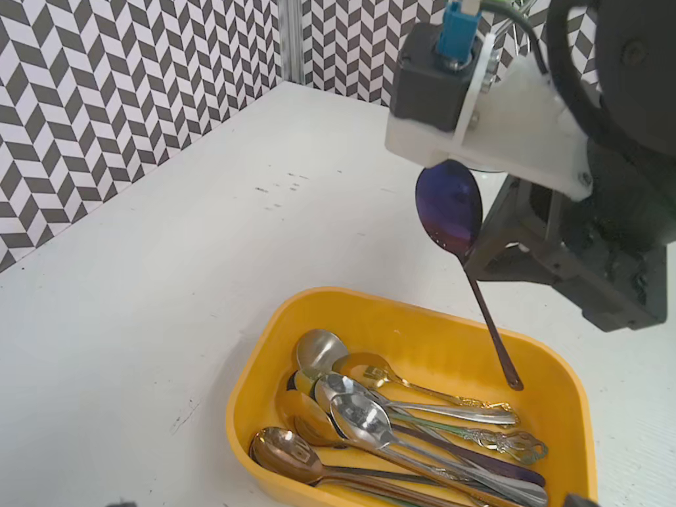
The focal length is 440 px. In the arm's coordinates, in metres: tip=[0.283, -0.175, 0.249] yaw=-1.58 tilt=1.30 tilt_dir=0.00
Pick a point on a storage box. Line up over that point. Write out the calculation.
Storage box: pixel (409, 330)
Going straight down, the gripper lands: below the image
Error right in the image ≈ 0.076 m
Error up in the image ≈ 0.203 m
Image right, in the arm's axes = (cos(yaw), sin(yaw)) = (cos(-1.58), sin(-1.58)) = (-0.009, -1.000)
Image up, in the arm's axes = (-sin(yaw), cos(yaw)) = (1.000, -0.009)
Move = error right * image right + error up * image up = 0.076 * (-0.009, -1.000) + 0.203 * (1.000, -0.009) = (0.202, -0.078) m
Goal = tip + move = (0.283, -0.175) + (0.202, -0.078) = (0.485, -0.253) m
Length of the move = sqrt(0.202^2 + (-0.078)^2) = 0.217 m
Lined up to begin with (within 0.02 m)? 0.217 >= 0.02, so no
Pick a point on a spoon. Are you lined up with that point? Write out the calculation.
Spoon: pixel (449, 211)
Going straight down, the gripper lands: below the image
Error right in the image ≈ 0.072 m
Error up in the image ≈ 0.158 m
Image right, in the arm's axes = (cos(yaw), sin(yaw)) = (cos(-1.58), sin(-1.58)) = (-0.009, -1.000)
Image up, in the arm's axes = (-sin(yaw), cos(yaw)) = (1.000, -0.009)
Move = error right * image right + error up * image up = 0.072 * (-0.009, -1.000) + 0.158 * (1.000, -0.009) = (0.157, -0.073) m
Goal = tip + move = (0.283, -0.175) + (0.157, -0.073) = (0.440, -0.248) m
Length of the move = sqrt(0.157^2 + (-0.073)^2) = 0.173 m
Lined up (within 0.02 m)? 0.173 >= 0.02, so no
